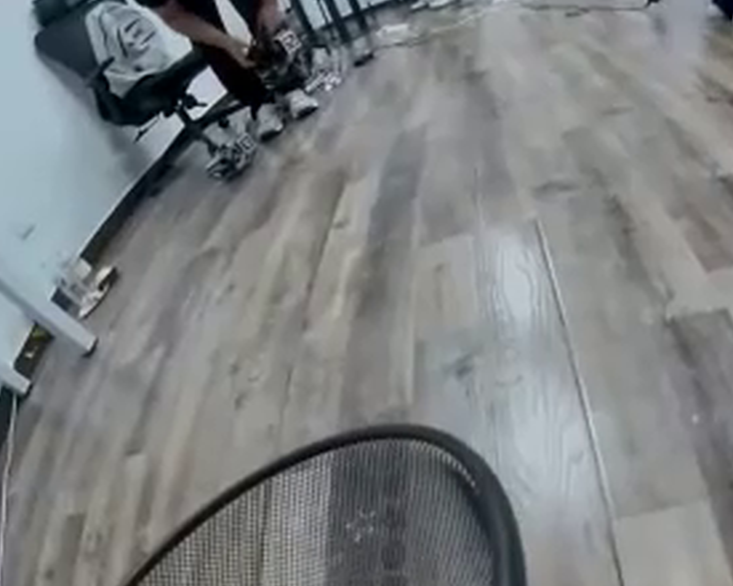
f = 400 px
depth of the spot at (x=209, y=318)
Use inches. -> 35.4
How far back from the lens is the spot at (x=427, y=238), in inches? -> 28.0
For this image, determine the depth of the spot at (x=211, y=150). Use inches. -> 79.6
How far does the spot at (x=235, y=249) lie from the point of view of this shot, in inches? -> 42.8
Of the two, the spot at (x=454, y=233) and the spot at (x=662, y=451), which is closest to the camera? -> spot at (x=662, y=451)
